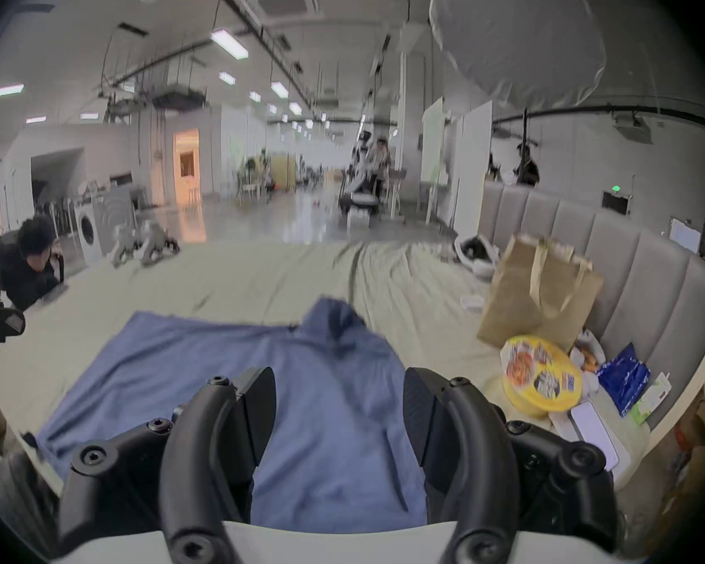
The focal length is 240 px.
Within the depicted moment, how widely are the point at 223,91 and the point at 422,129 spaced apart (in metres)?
5.960

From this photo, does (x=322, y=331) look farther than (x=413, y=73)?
No

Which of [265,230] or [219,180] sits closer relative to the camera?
[265,230]

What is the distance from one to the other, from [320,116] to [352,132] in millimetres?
1168

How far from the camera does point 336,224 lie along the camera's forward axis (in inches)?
144.50

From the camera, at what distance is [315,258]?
0.884 metres

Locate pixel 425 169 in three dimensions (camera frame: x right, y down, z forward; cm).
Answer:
(137.1, -204.9, 390.7)

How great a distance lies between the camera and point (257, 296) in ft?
2.027

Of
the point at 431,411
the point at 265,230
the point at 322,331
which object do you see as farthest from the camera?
the point at 265,230

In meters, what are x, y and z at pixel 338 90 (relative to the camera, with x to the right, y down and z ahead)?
(-0.348, -5.963, 5.785)

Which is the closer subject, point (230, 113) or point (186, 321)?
point (186, 321)

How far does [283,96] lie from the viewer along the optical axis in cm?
565.3

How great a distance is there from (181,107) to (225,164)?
2.412 m

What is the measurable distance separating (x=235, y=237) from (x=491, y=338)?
3343mm

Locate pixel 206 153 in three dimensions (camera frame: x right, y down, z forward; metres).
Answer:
(-4.252, -3.768, 5.397)

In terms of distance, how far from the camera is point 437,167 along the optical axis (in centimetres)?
343.2

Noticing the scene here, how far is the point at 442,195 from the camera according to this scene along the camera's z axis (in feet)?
12.581

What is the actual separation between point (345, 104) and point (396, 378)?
26.218 ft

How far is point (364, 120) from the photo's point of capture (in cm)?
612.5

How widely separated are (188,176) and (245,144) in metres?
2.039

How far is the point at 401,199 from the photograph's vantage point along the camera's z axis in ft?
17.405

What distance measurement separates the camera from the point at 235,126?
18.341ft

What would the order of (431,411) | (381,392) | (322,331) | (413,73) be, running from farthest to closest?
(413,73), (322,331), (381,392), (431,411)
